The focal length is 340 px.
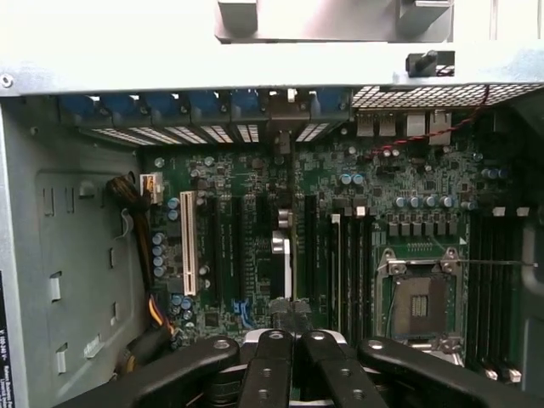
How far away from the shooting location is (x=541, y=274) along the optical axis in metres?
0.278

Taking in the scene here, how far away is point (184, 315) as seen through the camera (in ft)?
0.941

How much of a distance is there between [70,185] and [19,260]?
0.173ft

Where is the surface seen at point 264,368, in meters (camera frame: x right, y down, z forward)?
(-0.002, 0.042, 0.087)

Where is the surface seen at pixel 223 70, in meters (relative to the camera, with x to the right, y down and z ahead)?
(-0.019, -0.053, 0.129)

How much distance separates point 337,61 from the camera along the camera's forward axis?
13.0 centimetres

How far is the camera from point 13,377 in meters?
0.143

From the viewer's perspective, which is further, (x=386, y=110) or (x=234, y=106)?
(x=386, y=110)

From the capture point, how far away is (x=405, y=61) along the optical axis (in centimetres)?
13.1

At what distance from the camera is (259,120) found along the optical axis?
17.3cm

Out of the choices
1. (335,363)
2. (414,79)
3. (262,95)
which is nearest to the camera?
(335,363)

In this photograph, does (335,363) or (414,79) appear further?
(414,79)

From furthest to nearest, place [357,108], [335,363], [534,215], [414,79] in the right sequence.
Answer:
1. [534,215]
2. [357,108]
3. [414,79]
4. [335,363]

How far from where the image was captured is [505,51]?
0.431 ft

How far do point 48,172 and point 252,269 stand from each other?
0.563 feet

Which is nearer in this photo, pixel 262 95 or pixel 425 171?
pixel 262 95

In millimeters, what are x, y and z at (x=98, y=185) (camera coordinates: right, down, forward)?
(-110, -14, 212)

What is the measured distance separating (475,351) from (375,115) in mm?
226

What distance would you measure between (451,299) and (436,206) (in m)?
0.085

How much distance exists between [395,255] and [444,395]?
0.216m

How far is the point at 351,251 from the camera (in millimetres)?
286

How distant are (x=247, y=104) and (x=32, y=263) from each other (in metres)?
0.123

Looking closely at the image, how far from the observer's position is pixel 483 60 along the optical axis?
13.2 centimetres
